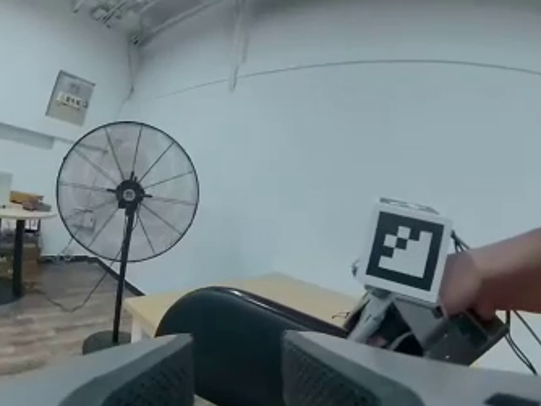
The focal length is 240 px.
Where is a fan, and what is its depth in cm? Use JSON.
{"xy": [128, 180], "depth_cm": 129.7}
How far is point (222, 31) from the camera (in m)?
2.043
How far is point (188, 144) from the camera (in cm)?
214.6
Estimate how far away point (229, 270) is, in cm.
177.7
